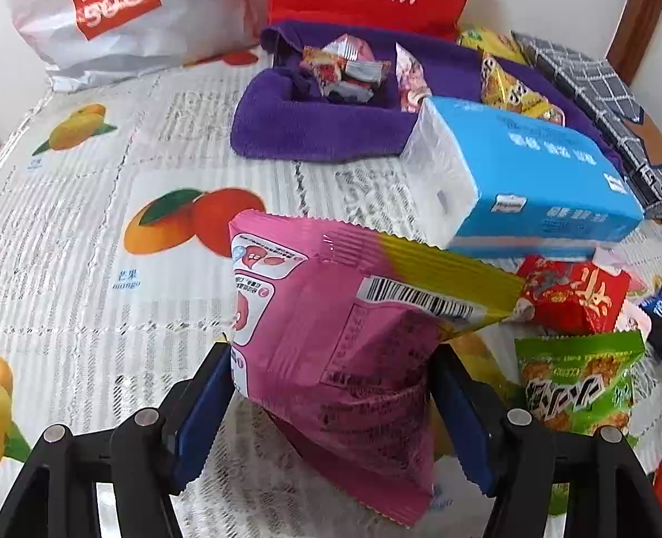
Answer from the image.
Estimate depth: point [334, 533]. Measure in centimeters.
10.0 centimeters
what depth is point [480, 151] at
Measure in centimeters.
14.9 centimeters
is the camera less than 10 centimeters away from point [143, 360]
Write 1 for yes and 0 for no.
0
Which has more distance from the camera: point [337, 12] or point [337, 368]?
point [337, 12]
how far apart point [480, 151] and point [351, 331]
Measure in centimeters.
11.8 centimeters
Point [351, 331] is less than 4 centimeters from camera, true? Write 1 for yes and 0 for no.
0
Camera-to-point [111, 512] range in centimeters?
8.9 centimeters
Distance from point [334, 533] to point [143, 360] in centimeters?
10.7 centimeters
